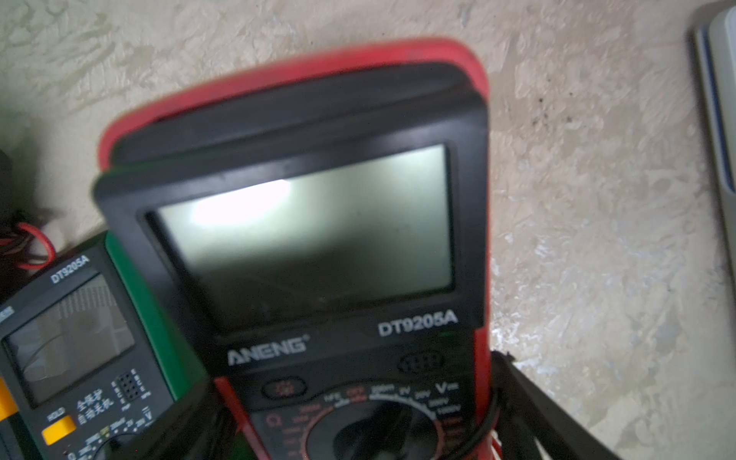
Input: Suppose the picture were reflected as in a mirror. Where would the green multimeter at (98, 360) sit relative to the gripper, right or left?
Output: right
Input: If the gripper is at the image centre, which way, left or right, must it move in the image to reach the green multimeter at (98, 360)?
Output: left
